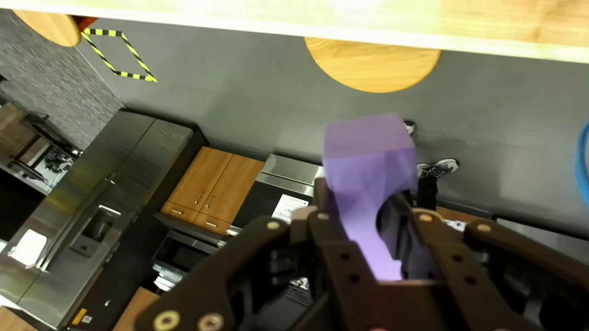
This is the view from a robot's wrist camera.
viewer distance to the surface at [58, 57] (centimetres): 293.2
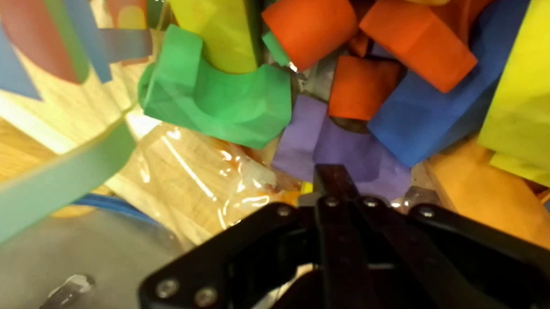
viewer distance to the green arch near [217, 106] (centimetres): 18.5
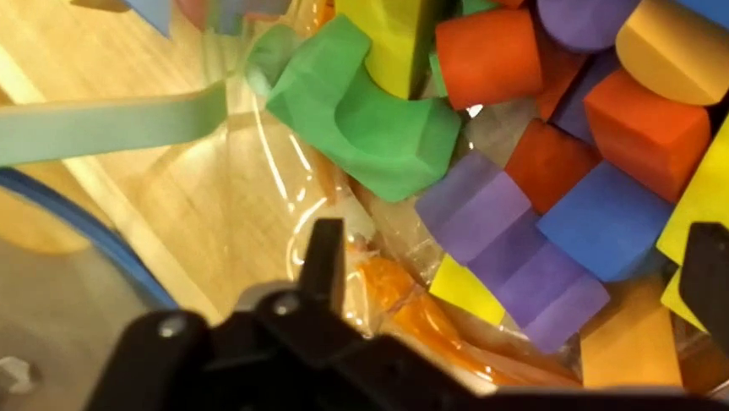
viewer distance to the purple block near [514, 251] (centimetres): 25.1
